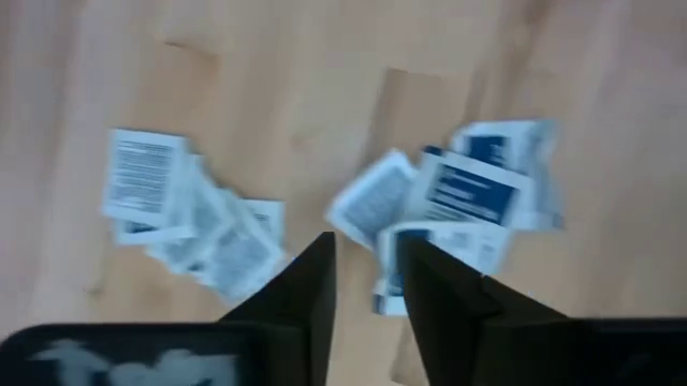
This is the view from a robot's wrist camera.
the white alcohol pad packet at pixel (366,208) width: 27 millimetres
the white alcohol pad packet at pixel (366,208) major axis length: 47 millimetres
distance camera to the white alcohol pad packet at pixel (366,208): 171 millimetres
